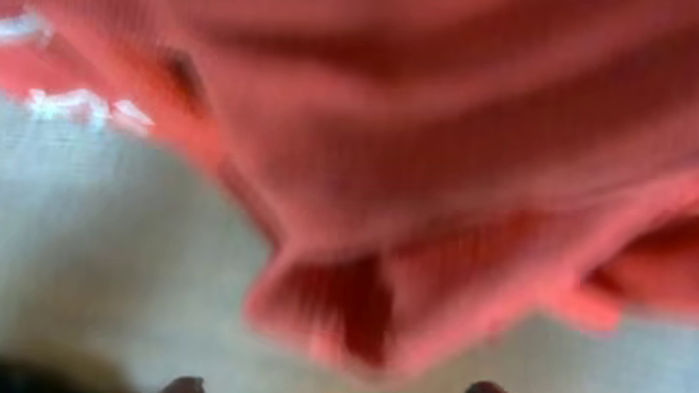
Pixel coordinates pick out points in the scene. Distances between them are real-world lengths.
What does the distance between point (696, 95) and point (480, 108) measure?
0.031 metres

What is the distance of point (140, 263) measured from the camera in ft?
0.825

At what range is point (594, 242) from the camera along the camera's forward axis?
11.3 centimetres

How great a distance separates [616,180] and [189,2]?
0.074 m

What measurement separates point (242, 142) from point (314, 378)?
6.68 inches

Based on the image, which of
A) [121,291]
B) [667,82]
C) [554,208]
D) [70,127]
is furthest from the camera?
[121,291]

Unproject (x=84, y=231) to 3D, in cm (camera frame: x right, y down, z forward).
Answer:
(-11.0, 1.4, 25.0)

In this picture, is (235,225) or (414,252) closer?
(414,252)

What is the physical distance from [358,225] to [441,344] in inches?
1.36

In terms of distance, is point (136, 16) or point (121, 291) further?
point (121, 291)

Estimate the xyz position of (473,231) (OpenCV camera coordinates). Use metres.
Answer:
(0.024, 0.007, 0.120)

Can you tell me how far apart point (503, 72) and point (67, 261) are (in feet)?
0.757

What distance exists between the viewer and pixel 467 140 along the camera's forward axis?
0.103 meters

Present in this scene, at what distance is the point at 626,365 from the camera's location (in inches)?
8.13

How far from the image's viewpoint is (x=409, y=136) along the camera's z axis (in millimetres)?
106

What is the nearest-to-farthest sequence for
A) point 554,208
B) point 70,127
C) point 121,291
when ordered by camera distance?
point 554,208
point 70,127
point 121,291

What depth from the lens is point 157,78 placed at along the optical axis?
0.130 meters

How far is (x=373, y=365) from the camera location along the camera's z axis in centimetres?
14.2

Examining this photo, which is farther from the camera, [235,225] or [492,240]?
[235,225]

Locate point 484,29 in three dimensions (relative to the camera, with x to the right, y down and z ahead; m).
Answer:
(0.021, -0.025, 0.093)

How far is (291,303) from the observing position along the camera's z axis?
0.150 metres

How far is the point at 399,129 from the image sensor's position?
0.346 ft
